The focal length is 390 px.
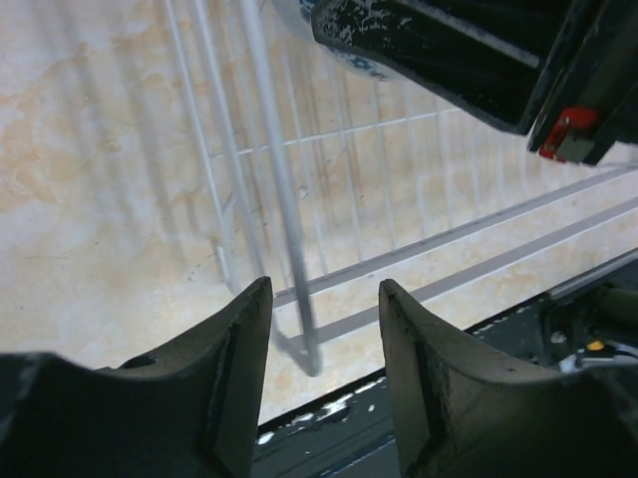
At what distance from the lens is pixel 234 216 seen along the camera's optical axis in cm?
26.0

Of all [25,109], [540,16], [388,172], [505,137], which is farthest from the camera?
[505,137]

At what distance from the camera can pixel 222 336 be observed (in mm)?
91

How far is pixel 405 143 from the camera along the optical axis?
0.31 meters

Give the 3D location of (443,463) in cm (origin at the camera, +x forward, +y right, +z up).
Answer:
(7.4, 2.3, -4.3)

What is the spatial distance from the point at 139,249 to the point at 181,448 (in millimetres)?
197

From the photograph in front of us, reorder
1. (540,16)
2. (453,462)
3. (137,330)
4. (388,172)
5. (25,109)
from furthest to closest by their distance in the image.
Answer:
(388,172)
(137,330)
(25,109)
(540,16)
(453,462)

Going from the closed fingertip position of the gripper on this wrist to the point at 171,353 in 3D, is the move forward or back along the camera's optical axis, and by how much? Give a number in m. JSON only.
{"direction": "back", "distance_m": 0.069}

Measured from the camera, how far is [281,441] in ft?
1.00

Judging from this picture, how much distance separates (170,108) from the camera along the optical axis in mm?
232

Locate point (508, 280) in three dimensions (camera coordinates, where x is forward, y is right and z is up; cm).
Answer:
(39.3, 18.7, -4.1)

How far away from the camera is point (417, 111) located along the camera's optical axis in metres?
0.31

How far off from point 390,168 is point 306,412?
0.21 m

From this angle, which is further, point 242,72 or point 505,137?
point 505,137

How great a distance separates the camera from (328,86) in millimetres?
274

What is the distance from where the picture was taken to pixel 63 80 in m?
0.21

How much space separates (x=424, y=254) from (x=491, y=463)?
11.40 inches

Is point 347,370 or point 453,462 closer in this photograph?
point 453,462

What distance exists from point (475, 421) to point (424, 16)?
0.11 meters

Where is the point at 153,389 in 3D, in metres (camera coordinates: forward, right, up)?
(0.050, -0.022, -0.019)

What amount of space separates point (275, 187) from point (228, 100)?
0.06 meters

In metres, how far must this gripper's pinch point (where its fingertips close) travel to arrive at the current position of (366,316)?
0.18

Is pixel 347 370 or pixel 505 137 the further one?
pixel 505 137

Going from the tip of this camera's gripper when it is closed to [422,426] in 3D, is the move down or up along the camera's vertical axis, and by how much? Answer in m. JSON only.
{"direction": "down", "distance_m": 0.021}

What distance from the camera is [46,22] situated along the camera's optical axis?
0.20 metres

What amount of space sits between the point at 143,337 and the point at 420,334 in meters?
0.21

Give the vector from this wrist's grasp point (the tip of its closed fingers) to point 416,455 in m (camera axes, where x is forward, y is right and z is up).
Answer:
(-0.059, 0.020, -0.031)
